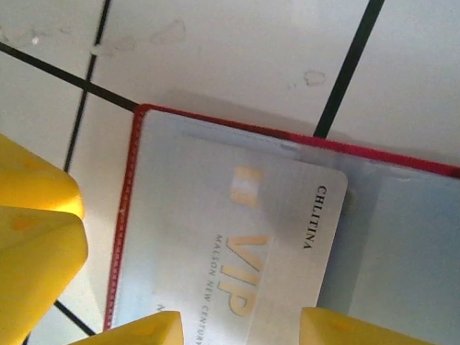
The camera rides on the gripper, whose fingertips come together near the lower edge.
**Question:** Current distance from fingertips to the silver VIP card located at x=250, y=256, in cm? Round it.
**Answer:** 2 centimeters

